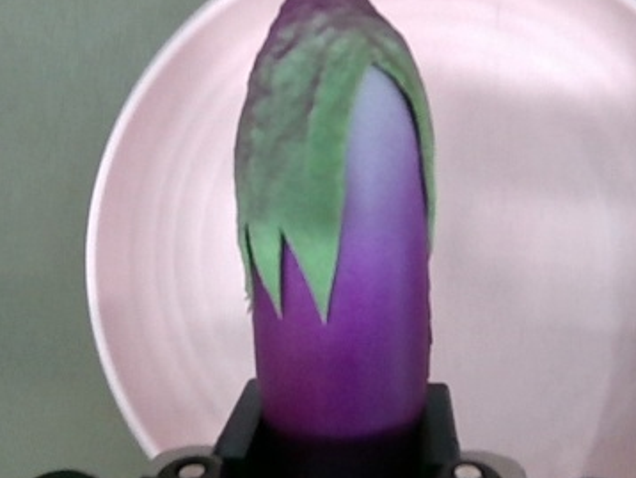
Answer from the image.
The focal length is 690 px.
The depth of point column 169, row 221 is 8.6 in.
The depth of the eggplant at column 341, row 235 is 4.2 in.
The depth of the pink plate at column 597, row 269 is 8.2 in.
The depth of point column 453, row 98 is 8.0 in.
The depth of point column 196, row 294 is 8.8 in.
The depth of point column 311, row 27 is 4.2 in.
